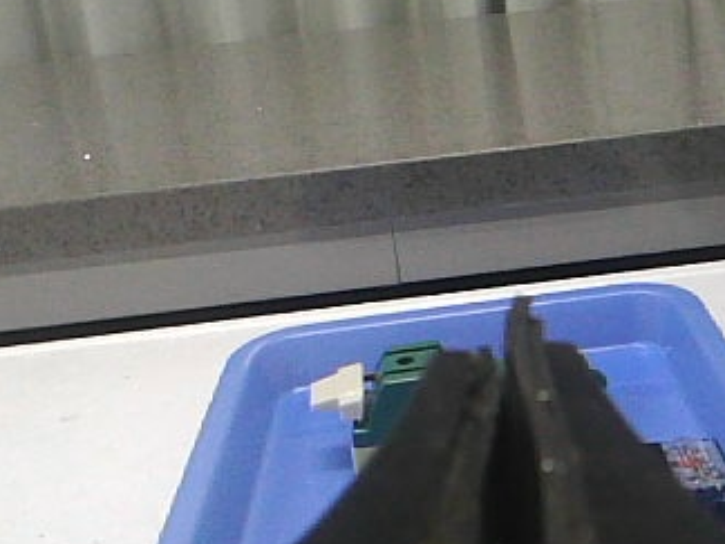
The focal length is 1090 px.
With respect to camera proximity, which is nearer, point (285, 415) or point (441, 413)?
point (441, 413)

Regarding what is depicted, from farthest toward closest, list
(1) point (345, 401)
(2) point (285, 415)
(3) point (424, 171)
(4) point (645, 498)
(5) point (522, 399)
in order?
(3) point (424, 171), (2) point (285, 415), (1) point (345, 401), (5) point (522, 399), (4) point (645, 498)

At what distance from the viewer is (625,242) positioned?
741 mm

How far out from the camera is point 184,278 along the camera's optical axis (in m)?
0.770

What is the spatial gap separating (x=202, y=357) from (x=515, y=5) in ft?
2.489

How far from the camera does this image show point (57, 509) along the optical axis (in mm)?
579

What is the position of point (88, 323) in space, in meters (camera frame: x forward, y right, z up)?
(0.789, -0.185, -0.033)

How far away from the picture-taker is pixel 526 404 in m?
0.099

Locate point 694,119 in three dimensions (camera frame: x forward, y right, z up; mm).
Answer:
(718, 224, 102)

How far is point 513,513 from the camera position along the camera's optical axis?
107 mm

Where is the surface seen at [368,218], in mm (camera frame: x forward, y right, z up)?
(744, 4, 36)

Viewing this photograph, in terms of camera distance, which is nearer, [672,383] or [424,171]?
[672,383]

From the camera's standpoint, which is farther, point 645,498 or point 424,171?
point 424,171

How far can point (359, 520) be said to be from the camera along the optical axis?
0.271 ft

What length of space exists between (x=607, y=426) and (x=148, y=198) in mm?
673

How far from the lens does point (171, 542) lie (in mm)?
479

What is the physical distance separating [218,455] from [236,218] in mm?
239

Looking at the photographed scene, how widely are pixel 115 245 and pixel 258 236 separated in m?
0.094

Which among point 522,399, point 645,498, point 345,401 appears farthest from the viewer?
point 345,401

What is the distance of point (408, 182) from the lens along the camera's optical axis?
731 millimetres

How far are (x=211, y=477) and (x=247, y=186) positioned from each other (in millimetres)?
261

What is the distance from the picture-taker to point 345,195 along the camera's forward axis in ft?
2.421

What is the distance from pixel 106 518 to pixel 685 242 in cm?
40.7
